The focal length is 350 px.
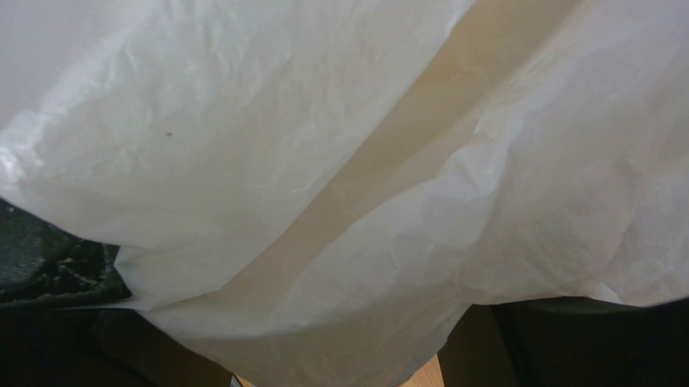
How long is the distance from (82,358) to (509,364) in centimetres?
7.7

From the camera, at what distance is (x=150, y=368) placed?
6.7 centimetres

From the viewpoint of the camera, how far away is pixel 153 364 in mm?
67

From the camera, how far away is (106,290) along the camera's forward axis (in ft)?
0.21

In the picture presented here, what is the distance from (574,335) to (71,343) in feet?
0.24

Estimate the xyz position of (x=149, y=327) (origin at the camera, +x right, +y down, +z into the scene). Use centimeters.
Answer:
(-3.6, 2.6, 6.6)

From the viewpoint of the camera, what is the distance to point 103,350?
0.05 m

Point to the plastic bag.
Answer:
(323,161)

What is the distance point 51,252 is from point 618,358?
0.295 feet

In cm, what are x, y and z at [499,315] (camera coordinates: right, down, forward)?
(3.4, 2.7, 7.4)

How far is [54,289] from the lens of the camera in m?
0.06

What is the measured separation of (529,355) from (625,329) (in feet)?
0.07

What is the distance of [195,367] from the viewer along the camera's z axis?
0.282ft

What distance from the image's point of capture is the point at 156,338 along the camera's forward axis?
0.07m

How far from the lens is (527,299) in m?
0.07
